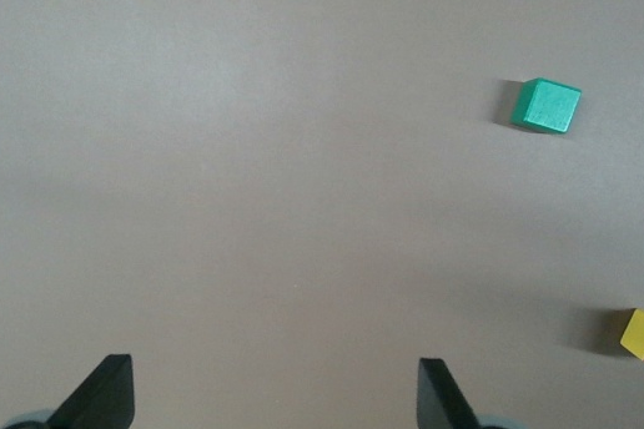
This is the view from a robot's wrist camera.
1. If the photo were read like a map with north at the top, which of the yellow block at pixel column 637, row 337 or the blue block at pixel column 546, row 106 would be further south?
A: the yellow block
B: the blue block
A
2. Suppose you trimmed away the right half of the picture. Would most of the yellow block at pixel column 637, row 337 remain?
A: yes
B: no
B
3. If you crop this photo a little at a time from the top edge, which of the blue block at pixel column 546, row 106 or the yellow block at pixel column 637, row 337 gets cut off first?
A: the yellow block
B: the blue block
B
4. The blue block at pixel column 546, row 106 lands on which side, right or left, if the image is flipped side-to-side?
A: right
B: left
B
